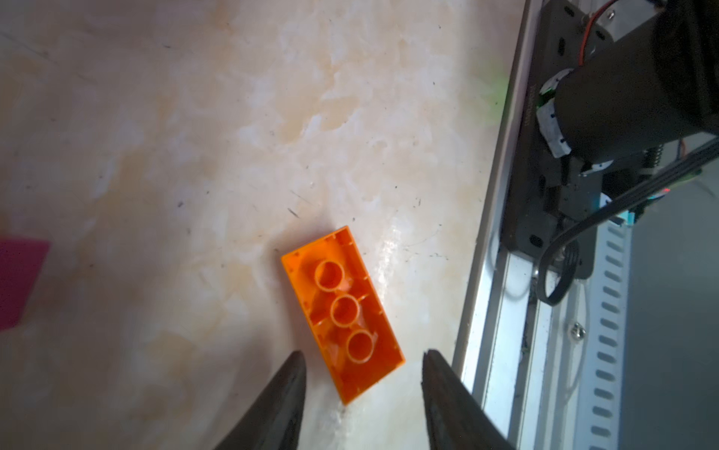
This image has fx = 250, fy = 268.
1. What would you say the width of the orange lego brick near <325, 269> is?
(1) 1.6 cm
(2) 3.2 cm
2
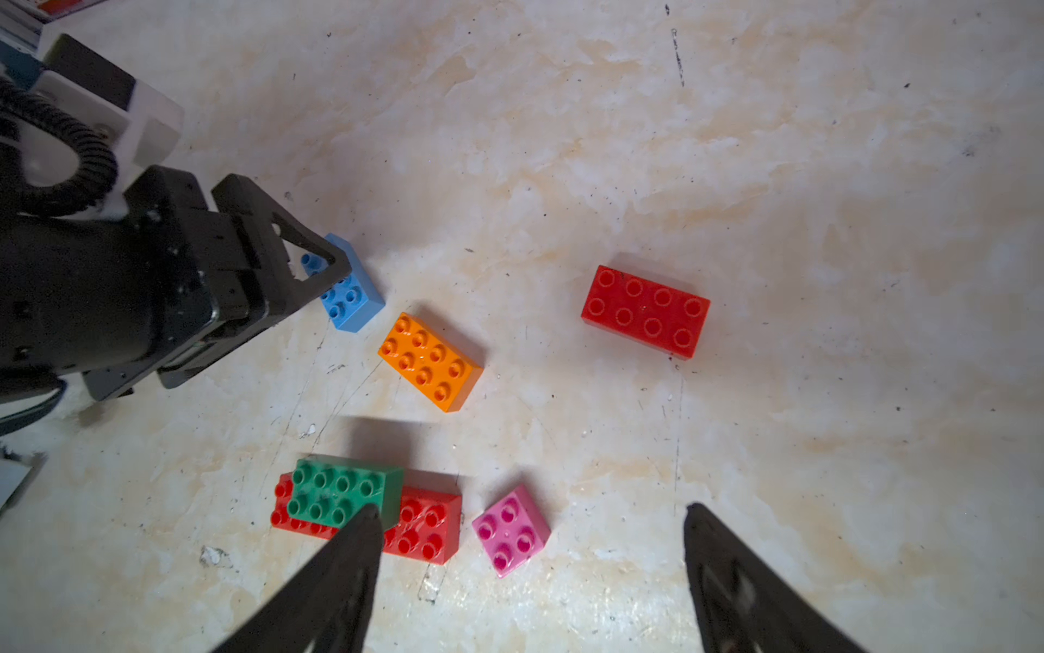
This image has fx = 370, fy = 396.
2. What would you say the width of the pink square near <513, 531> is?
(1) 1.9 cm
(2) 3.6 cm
2
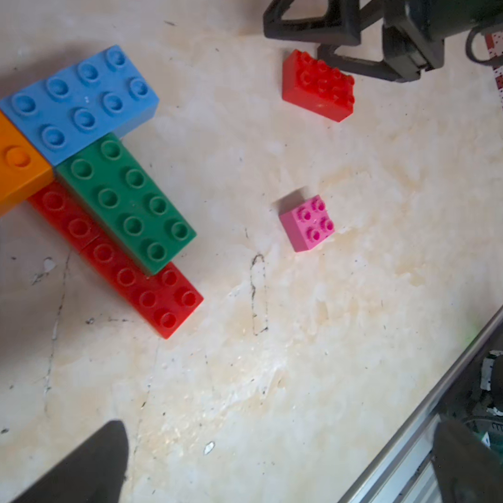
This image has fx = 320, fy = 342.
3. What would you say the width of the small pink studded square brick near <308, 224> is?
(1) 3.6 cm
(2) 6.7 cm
1
